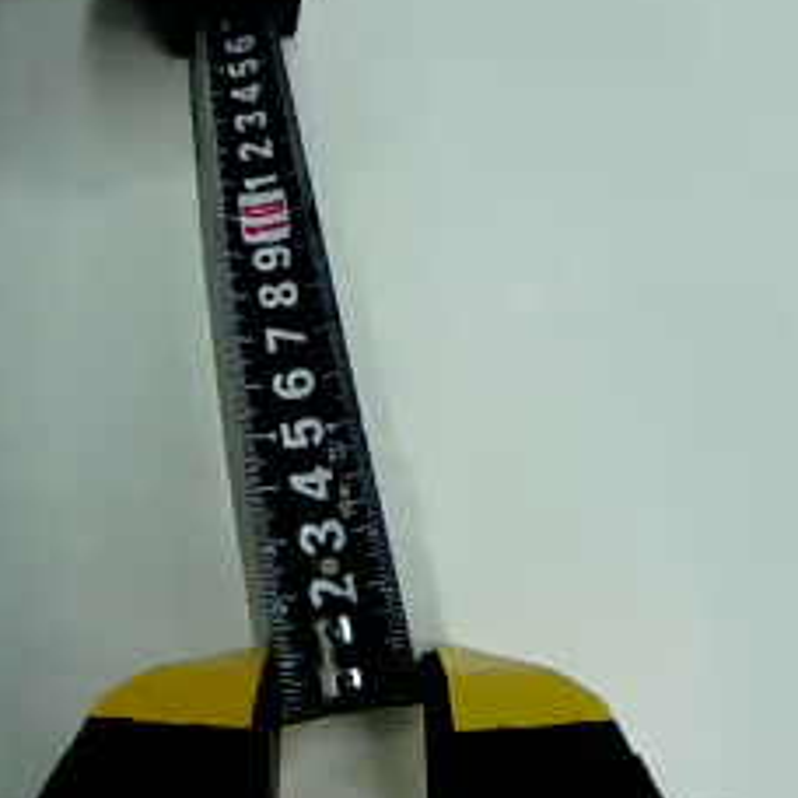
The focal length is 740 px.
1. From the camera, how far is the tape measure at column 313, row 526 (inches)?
4.9
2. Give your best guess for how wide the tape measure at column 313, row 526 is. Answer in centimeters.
2.3
